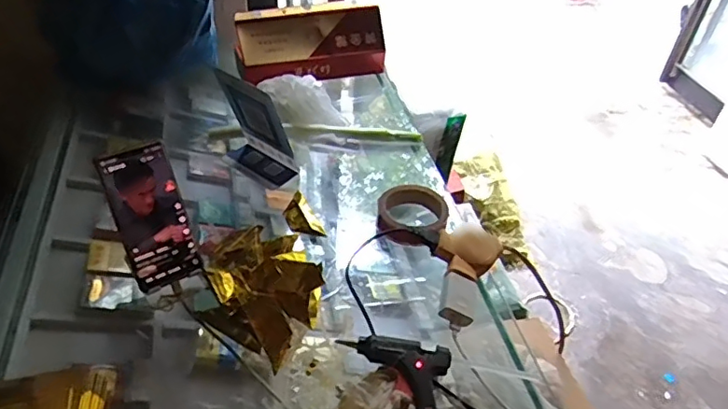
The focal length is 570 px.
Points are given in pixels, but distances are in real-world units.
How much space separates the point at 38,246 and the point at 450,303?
539 mm

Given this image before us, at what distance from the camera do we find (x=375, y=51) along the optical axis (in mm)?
1068

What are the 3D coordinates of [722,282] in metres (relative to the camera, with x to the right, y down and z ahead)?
(1.155, 0.251, 1.826)

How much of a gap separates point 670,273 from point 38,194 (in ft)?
5.85

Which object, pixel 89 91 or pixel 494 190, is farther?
pixel 494 190

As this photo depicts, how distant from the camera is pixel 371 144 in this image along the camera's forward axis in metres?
0.93

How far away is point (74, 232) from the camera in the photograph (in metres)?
0.78

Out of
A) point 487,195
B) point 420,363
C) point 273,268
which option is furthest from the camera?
point 487,195

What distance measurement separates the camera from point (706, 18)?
7.891ft

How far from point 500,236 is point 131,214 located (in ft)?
4.51

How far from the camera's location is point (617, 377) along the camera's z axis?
1552mm

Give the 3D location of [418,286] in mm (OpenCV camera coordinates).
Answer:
(91, 136, 942)

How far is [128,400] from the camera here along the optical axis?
2.052 ft

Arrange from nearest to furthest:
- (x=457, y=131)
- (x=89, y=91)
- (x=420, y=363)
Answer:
(x=420, y=363)
(x=89, y=91)
(x=457, y=131)

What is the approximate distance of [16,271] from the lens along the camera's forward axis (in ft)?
2.33

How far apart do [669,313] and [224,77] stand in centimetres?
154.6

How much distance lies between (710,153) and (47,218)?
7.493ft

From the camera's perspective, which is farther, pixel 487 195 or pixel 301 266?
pixel 487 195

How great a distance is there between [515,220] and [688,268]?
0.61 metres

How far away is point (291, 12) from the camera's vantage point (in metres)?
1.04

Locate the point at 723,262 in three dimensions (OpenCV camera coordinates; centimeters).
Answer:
(119.4, 19.4, 188.3)

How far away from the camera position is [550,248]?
1.84 m

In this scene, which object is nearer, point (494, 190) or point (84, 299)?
point (84, 299)
